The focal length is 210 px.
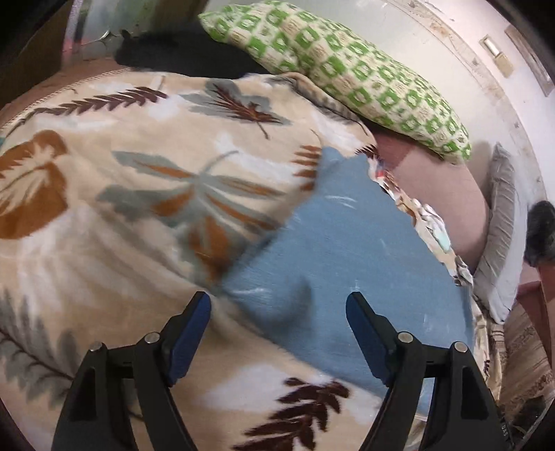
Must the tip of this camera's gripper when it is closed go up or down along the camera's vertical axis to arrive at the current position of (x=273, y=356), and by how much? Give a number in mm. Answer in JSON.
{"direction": "down", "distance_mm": 46}

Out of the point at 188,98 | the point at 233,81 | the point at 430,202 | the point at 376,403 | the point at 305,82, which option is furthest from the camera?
the point at 430,202

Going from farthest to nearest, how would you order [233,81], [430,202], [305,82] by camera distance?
[430,202], [305,82], [233,81]

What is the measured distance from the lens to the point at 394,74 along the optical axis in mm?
287

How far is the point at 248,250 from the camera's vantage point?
0.161m

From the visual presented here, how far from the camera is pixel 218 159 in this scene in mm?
194

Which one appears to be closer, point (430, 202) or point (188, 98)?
point (188, 98)

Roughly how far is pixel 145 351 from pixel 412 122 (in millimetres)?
515

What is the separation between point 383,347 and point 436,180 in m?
0.554

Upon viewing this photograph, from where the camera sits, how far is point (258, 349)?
0.127m

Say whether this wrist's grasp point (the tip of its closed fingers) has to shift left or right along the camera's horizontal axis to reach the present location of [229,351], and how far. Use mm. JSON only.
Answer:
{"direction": "left", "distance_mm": 29}

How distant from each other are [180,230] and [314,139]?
26.2cm

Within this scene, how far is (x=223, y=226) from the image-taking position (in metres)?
0.161

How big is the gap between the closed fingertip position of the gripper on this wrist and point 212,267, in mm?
46

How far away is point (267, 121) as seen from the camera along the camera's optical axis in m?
0.276

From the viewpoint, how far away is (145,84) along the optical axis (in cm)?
19.7

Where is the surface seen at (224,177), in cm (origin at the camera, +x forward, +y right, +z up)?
(18.7, -4.8, 5.7)

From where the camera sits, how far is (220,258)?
0.145 meters

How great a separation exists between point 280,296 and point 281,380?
2.41 inches

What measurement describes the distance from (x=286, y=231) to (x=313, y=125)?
27.1cm

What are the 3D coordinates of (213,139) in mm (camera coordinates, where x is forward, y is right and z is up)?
(205, -68, 107)

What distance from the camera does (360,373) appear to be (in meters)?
0.135

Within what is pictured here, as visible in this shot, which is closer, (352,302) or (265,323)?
(352,302)

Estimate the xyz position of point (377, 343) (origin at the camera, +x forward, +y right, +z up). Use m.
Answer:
(0.073, 0.042, -0.043)

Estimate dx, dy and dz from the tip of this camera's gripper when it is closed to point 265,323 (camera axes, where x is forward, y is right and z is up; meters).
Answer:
(-0.004, -0.007, -0.019)

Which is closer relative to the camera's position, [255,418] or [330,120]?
[255,418]

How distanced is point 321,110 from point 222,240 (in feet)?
1.215
